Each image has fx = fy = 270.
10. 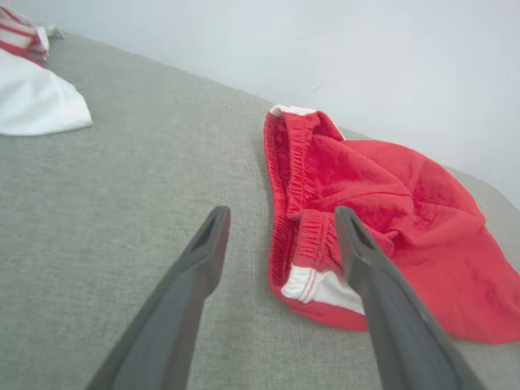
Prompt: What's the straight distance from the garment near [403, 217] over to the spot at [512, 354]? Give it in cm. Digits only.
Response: 18.2

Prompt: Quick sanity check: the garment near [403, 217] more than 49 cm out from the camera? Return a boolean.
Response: false

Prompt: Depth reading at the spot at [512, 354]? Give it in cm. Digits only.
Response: 21.7

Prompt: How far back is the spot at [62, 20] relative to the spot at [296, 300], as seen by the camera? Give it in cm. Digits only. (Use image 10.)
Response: 32.7

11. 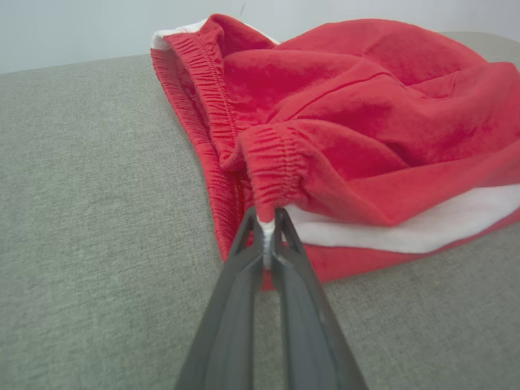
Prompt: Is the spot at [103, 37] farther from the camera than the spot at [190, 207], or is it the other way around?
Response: spot at [103, 37]

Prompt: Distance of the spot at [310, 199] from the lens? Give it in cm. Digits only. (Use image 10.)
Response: 22.5

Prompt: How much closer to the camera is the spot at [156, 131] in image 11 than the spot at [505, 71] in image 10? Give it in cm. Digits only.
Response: 39.6

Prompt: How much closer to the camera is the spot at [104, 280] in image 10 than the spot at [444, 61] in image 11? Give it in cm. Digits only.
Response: 5.4

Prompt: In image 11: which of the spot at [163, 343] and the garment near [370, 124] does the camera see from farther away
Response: garment near [370, 124]

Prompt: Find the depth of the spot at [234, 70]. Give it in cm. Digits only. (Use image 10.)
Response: 55.4

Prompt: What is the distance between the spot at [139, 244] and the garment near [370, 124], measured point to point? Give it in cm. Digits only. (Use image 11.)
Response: 13.4

